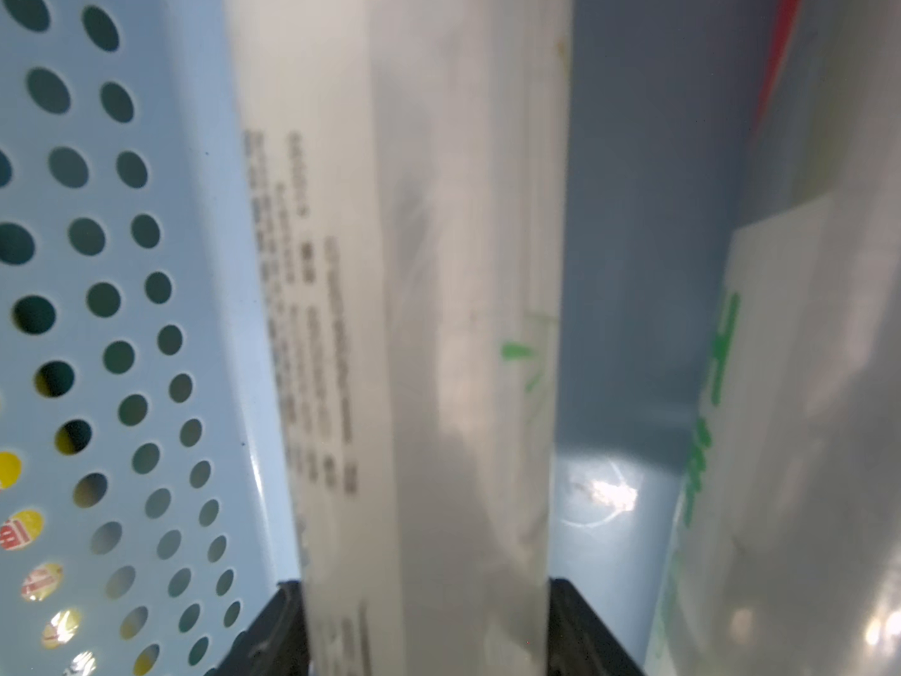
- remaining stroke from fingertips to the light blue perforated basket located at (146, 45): 6 cm.
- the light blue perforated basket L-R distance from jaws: Left by 7 cm.
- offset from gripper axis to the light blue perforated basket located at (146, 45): Left by 7 cm, up by 11 cm.
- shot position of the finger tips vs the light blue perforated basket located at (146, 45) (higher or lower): Lower.
